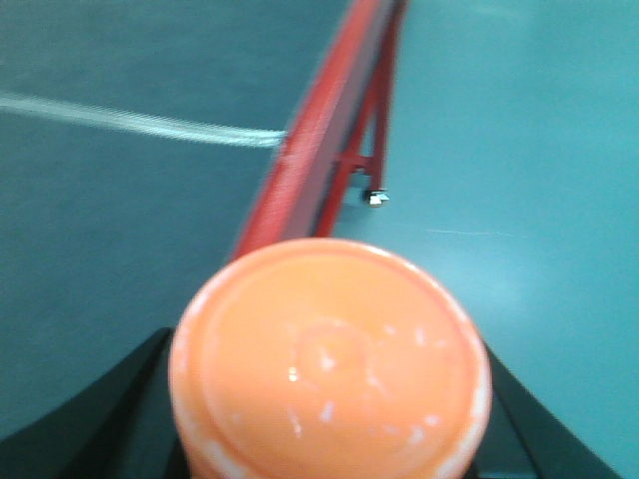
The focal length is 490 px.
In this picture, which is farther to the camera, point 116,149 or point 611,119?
point 611,119

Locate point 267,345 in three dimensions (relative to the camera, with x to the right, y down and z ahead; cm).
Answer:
(-0.7, 2.3, 8.8)

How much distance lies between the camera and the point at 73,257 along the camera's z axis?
1.412 ft

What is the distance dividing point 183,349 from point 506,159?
172.7 cm

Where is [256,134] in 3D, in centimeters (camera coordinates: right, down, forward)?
(-5.5, -8.9, 52.4)

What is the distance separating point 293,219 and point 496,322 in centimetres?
108.5

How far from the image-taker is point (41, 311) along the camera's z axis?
396mm

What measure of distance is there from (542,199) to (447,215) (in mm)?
310

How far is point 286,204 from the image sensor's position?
0.464 m

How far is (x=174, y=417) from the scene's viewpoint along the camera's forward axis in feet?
0.285

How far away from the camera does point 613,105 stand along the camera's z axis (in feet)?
5.826

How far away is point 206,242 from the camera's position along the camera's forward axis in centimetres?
43.4

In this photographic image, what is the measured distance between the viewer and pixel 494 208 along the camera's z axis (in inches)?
61.53

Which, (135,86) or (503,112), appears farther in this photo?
(503,112)

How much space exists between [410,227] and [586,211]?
55.8 cm

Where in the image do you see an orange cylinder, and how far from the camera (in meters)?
(329, 360), 0.087 meters

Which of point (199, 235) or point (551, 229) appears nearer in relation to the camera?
point (199, 235)

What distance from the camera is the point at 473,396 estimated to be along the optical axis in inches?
3.25
